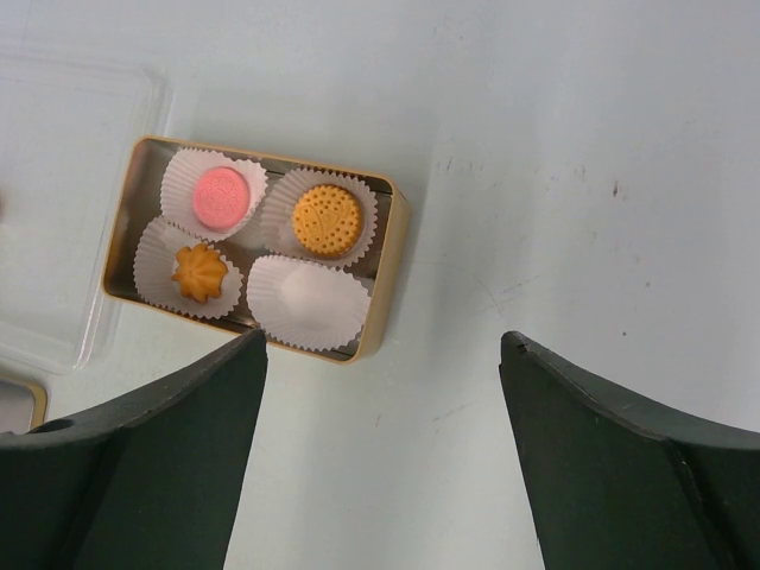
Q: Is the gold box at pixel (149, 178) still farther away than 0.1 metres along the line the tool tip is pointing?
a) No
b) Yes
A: b
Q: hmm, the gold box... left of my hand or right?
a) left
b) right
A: a
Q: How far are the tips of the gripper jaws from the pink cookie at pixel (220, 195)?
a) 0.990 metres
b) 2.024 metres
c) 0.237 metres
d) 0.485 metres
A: c
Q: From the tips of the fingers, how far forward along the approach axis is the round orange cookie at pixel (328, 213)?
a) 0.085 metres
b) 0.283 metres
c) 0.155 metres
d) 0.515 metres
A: c
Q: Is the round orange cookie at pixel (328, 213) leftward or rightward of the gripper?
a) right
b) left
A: b
